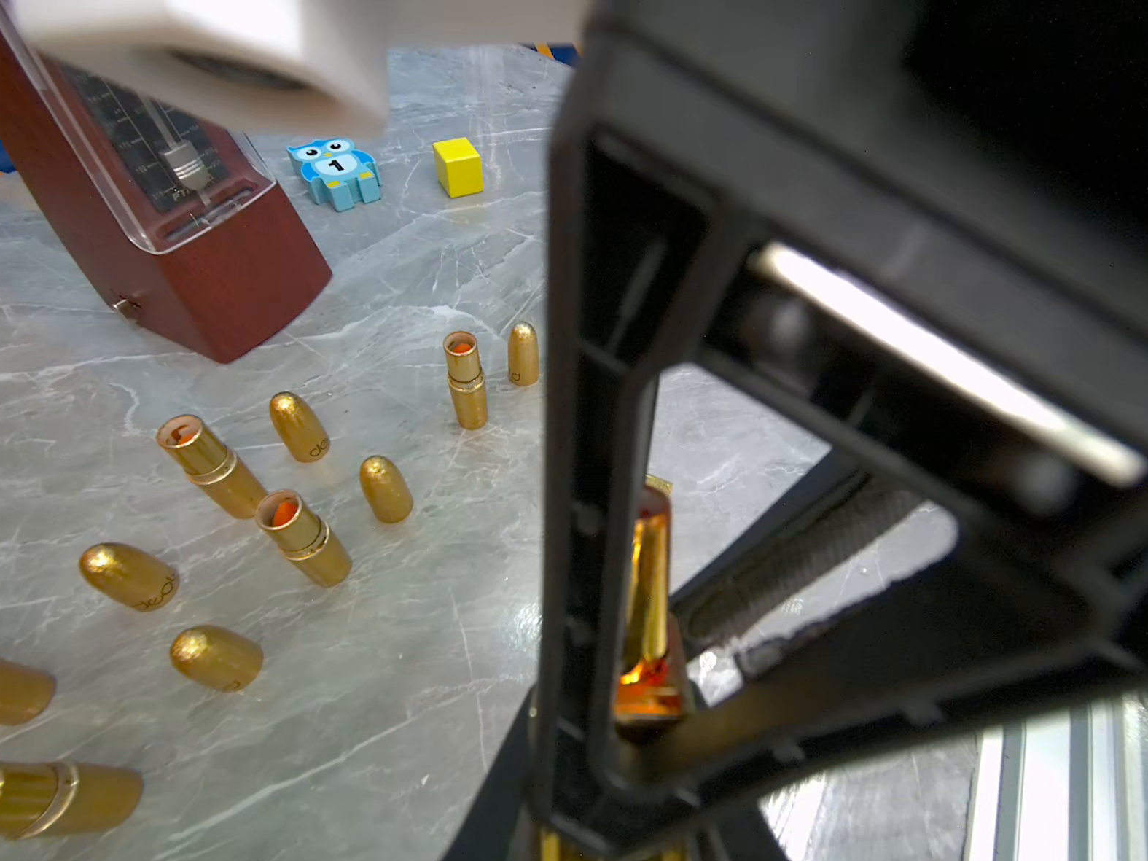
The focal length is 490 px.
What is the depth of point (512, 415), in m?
0.297
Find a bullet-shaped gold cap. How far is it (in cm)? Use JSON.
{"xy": [215, 657], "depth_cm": 18.5}
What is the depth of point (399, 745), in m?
0.201
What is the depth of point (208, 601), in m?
0.222
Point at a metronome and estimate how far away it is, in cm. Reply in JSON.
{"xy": [166, 208], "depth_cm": 24.6}
